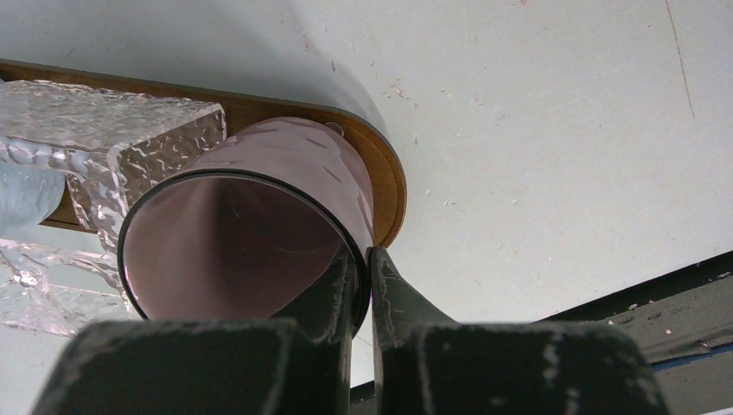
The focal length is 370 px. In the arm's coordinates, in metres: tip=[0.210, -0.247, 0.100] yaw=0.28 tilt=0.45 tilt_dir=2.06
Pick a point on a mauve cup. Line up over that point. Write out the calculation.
Mauve cup: at (235, 233)
Going straight down, the gripper lands at: (378, 195)
Error right in the image ≈ -0.068 m
Error up in the image ≈ -0.008 m
Image right, in the arm's axes = (cos(yaw), sin(yaw)) = (cos(0.28), sin(0.28)) = (0.961, 0.276)
Image up, in the arm's axes = (-sin(yaw), cos(yaw)) = (-0.276, 0.961)
Move = error right × image right + error up × image up = -0.068 × (0.961, 0.276) + (-0.008) × (-0.276, 0.961) = (-0.063, -0.026) m
Target = tip + move = (0.210, -0.247) + (-0.063, -0.026) = (0.147, -0.273) m
Distance to move = √((-0.063)² + (-0.026)²) = 0.068 m
Lined up before the move (within 0.02 m)? 0.068 ≥ 0.02, so no
